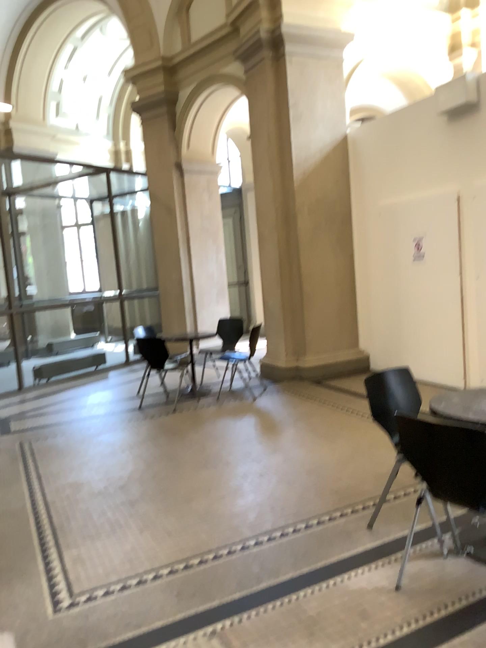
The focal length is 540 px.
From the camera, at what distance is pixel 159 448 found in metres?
4.55

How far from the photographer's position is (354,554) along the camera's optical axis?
2.66 m

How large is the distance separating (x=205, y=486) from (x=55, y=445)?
1.80 m

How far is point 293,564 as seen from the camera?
104 inches

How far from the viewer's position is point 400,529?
286cm

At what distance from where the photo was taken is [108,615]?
2.37 meters

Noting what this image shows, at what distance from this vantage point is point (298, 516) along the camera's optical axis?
313 cm

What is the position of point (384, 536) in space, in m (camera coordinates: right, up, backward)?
(0.73, -1.12, -2.80)

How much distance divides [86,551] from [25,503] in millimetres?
936

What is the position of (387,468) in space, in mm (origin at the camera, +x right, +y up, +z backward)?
(1004, -1024, -3764)

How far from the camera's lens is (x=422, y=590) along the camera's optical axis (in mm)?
2350

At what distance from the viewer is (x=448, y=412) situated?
2564 millimetres

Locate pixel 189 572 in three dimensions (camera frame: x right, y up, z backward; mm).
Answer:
(-268, -1236, -2656)

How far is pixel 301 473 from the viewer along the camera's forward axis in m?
3.76

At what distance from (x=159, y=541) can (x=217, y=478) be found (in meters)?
0.88
